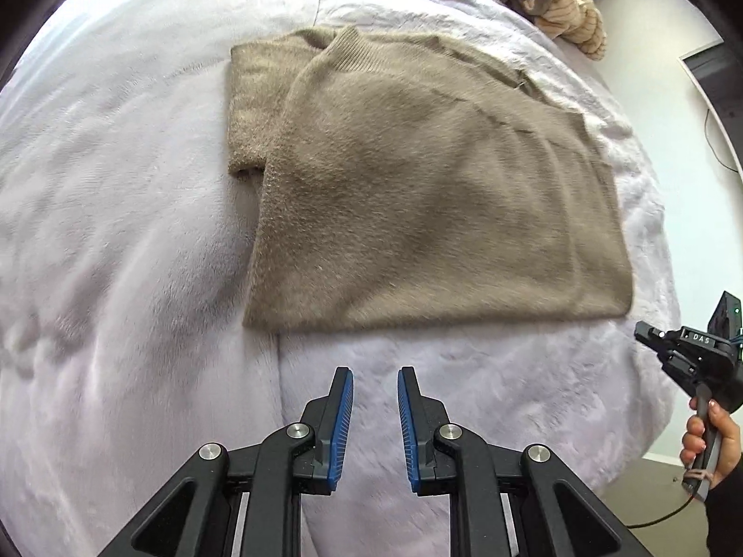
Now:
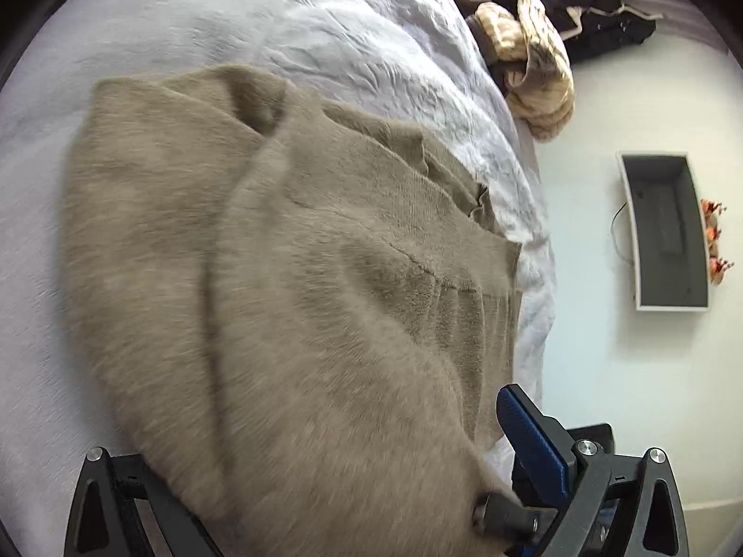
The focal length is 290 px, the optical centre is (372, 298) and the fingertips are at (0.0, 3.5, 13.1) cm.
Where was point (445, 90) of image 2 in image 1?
[453, 16]
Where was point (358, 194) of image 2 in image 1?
[390, 64]
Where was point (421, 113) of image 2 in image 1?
[439, 31]
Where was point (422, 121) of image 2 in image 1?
[442, 35]
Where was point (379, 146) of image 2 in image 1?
[405, 45]
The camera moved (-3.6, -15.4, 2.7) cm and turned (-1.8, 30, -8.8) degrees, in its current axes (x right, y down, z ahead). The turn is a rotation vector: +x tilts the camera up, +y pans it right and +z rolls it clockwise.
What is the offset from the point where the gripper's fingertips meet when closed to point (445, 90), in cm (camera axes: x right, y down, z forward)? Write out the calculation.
In image 1: (453, 16)
Lens distortion: too large to triangulate
Estimated depth ≈ 22.2 cm
Right of the camera ≈ 7.1 cm
Down from the camera ≈ -20.2 cm
Offset = (right, down, depth) - fingertips = (7.1, -20.2, 22.2) - (0.0, 3.5, 13.1) = (7.1, -23.7, 9.1) cm
Between the fingers? no
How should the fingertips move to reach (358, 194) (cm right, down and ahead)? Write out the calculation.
In image 1: (390, 64)
Lens distortion: too large to triangulate
Estimated depth ≈ 15.2 cm
Right of the camera ≈ -0.7 cm
Down from the camera ≈ -5.7 cm
Offset = (right, down, depth) - fingertips = (-0.7, -5.7, 15.2) - (0.0, 3.5, 13.1) = (-0.7, -9.2, 2.1) cm
Between the fingers? no
